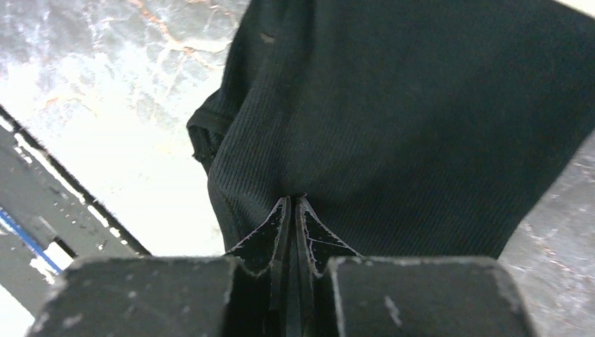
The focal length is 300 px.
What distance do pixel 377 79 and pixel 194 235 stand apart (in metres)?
0.131

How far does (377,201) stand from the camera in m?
0.138

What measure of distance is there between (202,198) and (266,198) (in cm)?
4.7

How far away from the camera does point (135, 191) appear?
0.181 metres

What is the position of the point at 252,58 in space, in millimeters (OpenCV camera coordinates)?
(-20, -51, 138)

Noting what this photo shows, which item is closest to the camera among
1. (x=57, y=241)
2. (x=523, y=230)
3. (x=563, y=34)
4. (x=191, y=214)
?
(x=563, y=34)

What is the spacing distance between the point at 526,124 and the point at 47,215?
277mm

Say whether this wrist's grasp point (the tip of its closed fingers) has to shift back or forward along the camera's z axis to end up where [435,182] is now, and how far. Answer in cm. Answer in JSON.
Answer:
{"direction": "back", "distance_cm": 1.9}

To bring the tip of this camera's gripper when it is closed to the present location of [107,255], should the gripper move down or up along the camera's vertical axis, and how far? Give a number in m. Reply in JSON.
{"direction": "down", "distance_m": 0.040}

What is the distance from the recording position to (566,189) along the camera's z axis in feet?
0.409

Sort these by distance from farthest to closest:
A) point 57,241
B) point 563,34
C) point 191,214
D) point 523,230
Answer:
point 57,241 > point 191,214 > point 523,230 > point 563,34

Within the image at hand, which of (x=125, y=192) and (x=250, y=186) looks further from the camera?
(x=125, y=192)

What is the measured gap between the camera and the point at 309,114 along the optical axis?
5.26 inches

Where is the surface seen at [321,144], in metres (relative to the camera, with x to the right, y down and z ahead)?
(0.011, -0.011, 0.135)

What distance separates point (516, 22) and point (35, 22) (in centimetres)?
23.9

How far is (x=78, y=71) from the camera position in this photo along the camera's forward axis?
0.560ft

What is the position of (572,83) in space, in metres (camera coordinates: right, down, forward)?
(0.104, -0.032, 0.113)

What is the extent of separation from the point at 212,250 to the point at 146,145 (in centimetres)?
7.1

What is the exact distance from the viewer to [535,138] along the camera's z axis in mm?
119

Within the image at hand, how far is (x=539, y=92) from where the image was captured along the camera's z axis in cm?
11.6

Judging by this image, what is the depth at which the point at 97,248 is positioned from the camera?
19.8 centimetres

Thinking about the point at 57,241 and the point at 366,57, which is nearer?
the point at 366,57

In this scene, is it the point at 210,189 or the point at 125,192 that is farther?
the point at 125,192

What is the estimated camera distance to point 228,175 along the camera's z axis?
0.459 feet

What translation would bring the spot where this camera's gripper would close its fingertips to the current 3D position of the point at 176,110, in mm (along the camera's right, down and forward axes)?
(-62, -48, 11)

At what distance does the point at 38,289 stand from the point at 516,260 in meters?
0.300

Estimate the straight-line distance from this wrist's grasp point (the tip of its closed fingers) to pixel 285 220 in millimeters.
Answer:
40
